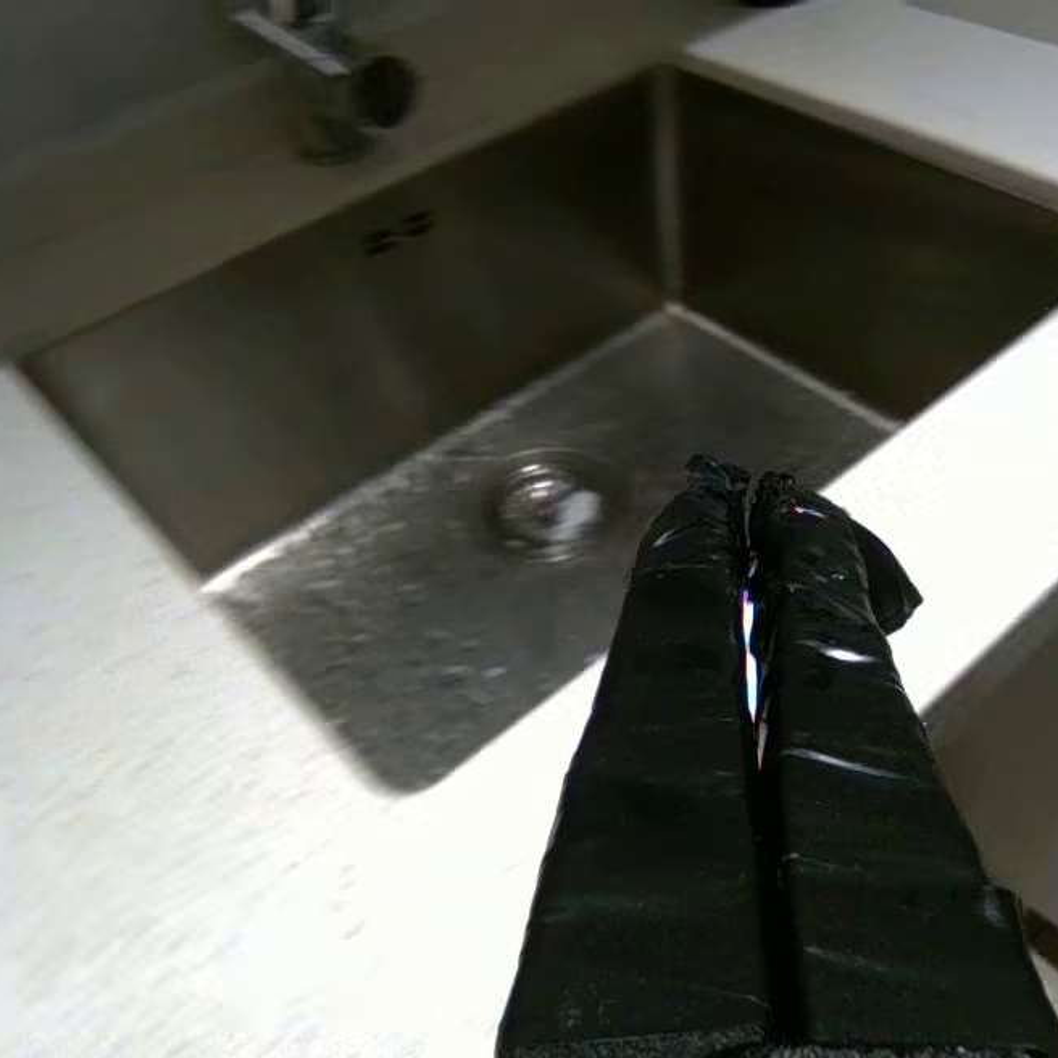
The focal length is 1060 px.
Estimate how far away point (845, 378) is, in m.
0.801
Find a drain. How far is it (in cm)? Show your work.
Pixel: (552, 497)
Endpoints: (486, 505), (612, 505)
Apparent size = 612 - 486 = 126 px
Actual size: about 9.1 cm
Distance from the camera = focal length * actual size / apparent size = 1060 * 9.1 / 126 = 76.6 cm
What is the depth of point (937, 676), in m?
0.370
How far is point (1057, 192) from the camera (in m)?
0.592
